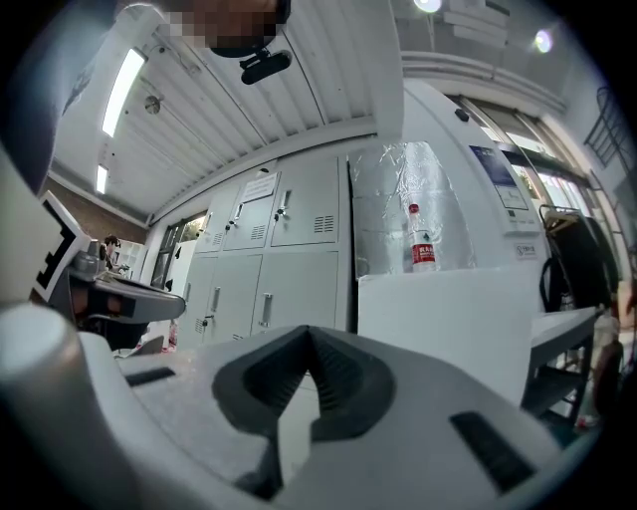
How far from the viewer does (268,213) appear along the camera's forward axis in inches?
24.77

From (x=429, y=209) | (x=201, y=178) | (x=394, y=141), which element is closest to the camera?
(x=429, y=209)

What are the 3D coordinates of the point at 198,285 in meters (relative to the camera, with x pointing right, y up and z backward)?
(-0.579, -0.164, -0.670)

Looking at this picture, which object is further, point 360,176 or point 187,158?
point 187,158

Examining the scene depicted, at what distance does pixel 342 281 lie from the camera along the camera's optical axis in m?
0.419

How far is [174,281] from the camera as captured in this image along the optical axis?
7.225 feet

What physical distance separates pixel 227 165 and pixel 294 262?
2123mm

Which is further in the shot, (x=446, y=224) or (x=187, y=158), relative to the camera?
(x=187, y=158)

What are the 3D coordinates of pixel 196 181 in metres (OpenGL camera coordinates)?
(-1.972, 1.250, -2.102)

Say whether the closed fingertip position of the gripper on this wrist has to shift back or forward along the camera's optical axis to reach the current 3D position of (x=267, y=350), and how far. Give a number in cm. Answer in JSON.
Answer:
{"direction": "back", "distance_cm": 3.5}

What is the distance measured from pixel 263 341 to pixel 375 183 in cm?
67.0

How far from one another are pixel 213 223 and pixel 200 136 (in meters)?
1.606

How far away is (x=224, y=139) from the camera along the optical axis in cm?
144.2

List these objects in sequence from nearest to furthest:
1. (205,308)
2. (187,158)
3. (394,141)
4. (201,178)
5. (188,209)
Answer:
(205,308) < (394,141) < (187,158) < (201,178) < (188,209)

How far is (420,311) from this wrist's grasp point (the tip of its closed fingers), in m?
0.308

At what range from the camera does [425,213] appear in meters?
0.448

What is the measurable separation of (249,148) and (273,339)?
2179mm

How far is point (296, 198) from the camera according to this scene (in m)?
0.596

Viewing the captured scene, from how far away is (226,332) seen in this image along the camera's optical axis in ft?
1.662

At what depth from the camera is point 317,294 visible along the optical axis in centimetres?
43.4

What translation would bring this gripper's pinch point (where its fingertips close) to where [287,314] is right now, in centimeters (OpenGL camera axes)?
(-6.5, -13.5, -33.8)

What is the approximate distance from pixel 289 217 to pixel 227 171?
5.981 feet

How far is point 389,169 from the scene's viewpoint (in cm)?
56.4

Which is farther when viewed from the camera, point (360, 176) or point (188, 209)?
point (188, 209)

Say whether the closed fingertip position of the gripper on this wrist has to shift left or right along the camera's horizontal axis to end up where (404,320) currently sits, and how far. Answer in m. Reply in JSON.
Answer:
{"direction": "right", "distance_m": 0.212}

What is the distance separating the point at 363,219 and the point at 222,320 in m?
0.686

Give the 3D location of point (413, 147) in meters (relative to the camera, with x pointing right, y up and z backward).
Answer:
(0.498, 0.510, -0.553)
